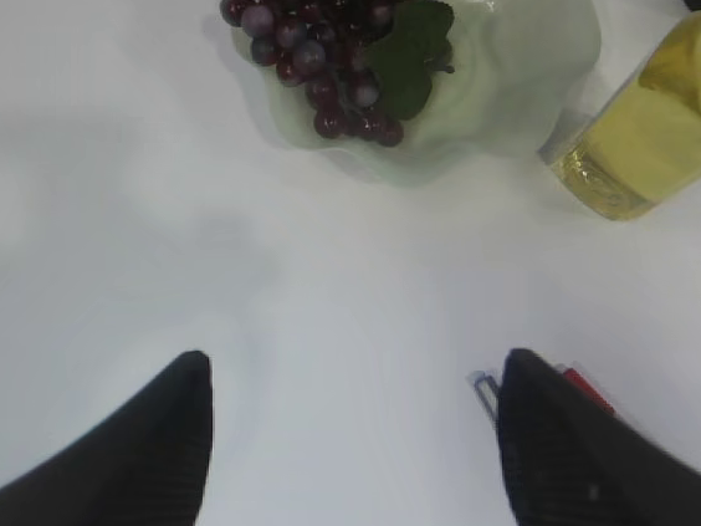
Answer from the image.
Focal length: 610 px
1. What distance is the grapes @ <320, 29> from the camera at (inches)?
Close to 13.9 in.
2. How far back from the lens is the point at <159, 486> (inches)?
Roughly 3.7 in from the viewpoint.
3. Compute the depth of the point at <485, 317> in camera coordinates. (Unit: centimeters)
Close to 37.6 cm.
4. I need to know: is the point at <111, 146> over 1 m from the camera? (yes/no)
no
